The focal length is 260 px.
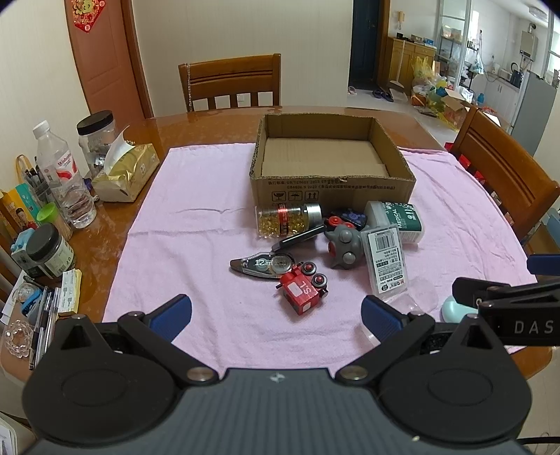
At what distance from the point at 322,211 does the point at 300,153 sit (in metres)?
0.172

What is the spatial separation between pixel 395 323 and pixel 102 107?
6.440ft

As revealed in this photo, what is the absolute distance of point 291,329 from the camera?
28.8 cm

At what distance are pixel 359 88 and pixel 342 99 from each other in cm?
156.7

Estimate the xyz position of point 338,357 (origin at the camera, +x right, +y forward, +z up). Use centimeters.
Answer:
(6.9, 26.3, -13.7)

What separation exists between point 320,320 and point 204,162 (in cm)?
39.3

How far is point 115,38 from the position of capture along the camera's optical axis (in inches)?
49.06

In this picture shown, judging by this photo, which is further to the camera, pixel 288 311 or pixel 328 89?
pixel 328 89

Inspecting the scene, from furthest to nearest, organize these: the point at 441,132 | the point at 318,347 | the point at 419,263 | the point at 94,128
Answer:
the point at 441,132 → the point at 94,128 → the point at 419,263 → the point at 318,347

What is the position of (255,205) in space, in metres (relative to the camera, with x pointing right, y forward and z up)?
(-0.032, 0.388, 0.044)

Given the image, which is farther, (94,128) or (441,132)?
(441,132)

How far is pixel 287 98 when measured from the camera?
204.0 centimetres

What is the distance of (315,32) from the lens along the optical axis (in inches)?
62.06

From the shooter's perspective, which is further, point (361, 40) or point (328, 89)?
point (361, 40)

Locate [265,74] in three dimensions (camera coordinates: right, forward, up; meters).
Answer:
(-0.043, 0.845, 0.601)

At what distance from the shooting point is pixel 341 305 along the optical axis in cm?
30.5

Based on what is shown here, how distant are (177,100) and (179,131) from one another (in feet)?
5.726

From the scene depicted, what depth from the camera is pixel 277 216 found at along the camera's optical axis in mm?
354

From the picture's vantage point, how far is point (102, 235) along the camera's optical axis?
0.392 m

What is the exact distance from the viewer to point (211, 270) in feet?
1.127

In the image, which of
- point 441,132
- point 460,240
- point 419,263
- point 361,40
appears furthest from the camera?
point 361,40

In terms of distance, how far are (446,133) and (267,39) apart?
214.2cm

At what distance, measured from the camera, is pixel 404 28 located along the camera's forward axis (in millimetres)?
2549
